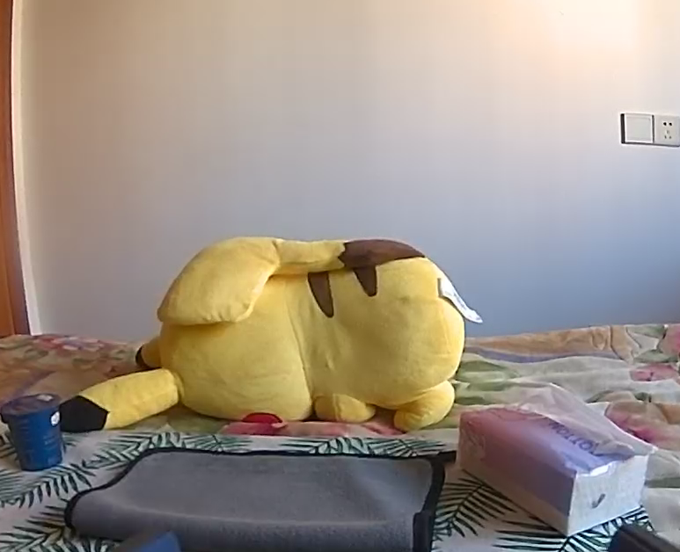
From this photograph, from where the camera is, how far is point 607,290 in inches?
66.13

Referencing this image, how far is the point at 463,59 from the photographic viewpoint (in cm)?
168.2

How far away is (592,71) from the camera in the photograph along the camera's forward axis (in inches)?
63.61

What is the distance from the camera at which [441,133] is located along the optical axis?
1720 millimetres

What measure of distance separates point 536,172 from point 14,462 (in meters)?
1.454

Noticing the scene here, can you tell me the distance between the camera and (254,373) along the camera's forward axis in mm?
758

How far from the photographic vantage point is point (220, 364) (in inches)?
29.87

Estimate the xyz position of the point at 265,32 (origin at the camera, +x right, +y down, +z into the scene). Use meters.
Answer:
(-0.220, -0.702, 1.770)

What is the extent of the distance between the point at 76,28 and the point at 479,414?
6.177ft

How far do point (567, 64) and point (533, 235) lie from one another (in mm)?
484

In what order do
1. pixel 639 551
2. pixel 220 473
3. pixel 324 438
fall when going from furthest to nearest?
pixel 324 438 → pixel 220 473 → pixel 639 551

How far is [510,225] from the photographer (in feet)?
5.627

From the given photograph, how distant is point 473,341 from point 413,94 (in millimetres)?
925

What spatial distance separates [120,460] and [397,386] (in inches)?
12.83

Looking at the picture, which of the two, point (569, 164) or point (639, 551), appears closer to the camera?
point (639, 551)

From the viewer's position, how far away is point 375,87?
1.738 m

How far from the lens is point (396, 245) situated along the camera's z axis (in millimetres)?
811

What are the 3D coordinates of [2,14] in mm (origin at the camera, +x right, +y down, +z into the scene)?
(-1113, -898, 1823)

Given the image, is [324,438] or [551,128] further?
[551,128]

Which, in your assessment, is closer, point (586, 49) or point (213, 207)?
point (586, 49)

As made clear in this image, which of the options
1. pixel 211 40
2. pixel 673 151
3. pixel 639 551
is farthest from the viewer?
pixel 211 40

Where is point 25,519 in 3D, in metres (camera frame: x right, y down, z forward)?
(-0.283, 0.202, 0.498)

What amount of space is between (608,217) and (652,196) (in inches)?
5.51
